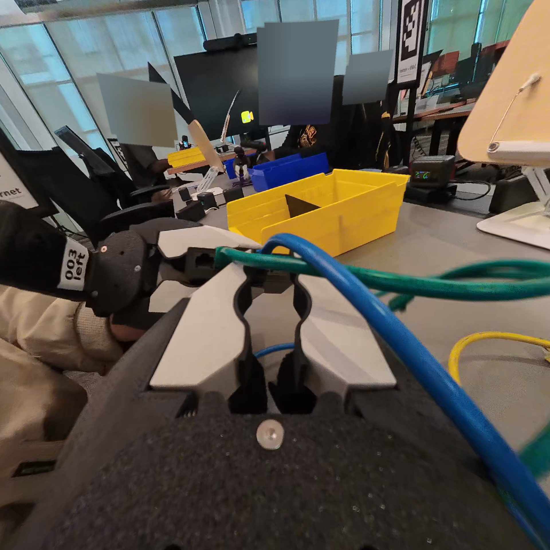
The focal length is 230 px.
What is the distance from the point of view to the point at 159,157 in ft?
13.072

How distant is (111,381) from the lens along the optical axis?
0.064 m

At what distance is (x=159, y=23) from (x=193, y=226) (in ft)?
18.490

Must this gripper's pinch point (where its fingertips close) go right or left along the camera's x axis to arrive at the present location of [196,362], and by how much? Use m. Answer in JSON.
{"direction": "left", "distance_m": 0.023}

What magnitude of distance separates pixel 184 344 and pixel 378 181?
48.8cm

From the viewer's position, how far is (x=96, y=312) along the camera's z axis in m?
0.189

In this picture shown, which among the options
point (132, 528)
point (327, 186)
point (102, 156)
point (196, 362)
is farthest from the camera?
point (102, 156)

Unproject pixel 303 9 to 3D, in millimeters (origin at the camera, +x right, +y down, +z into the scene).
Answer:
(510, -4750, 4126)

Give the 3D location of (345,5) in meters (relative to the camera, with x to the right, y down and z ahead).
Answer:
(1.288, -4.960, 4.244)

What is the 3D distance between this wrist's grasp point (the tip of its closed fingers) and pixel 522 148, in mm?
365

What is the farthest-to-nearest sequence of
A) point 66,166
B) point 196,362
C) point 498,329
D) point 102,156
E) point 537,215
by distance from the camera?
point 102,156, point 66,166, point 537,215, point 498,329, point 196,362

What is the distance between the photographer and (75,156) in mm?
3888

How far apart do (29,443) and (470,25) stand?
787.1 cm

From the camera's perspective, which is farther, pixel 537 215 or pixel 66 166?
pixel 66 166

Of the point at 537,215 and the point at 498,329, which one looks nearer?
the point at 498,329

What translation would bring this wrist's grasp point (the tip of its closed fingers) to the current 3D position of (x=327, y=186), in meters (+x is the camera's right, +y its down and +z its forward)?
(0.128, -0.200, 0.410)

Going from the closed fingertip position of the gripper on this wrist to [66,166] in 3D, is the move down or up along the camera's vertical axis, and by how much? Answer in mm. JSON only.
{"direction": "up", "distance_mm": 528}

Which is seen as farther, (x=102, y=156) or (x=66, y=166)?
(x=102, y=156)

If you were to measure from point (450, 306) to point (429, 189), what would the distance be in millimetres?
377

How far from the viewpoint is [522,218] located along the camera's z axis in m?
0.393

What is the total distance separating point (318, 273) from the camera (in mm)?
93

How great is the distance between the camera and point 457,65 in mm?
4393

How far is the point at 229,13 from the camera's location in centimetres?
368.4

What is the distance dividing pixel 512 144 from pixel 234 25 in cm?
531.8

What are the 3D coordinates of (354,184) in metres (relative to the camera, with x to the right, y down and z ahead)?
(0.176, -0.200, 0.513)

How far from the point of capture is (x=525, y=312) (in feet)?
0.808

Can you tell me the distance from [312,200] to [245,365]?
54.2 cm
